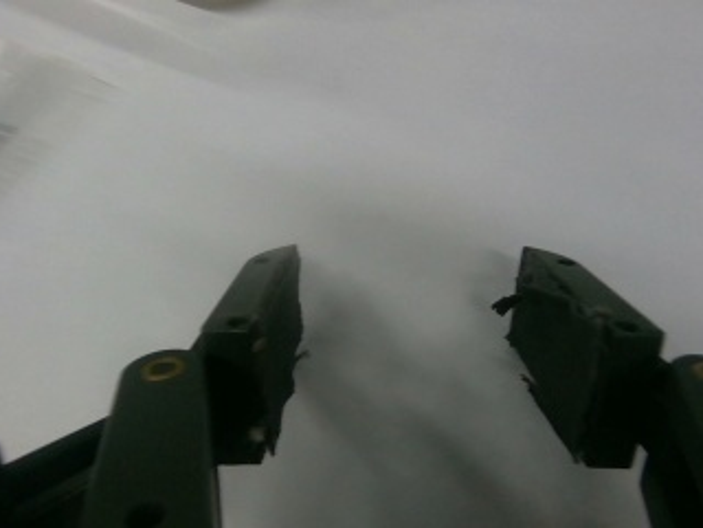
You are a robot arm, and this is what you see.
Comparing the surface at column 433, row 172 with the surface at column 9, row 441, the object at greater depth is the surface at column 433, row 172.
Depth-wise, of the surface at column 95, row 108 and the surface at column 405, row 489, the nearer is the surface at column 405, row 489.
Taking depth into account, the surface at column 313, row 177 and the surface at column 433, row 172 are 3.4 cm apart.
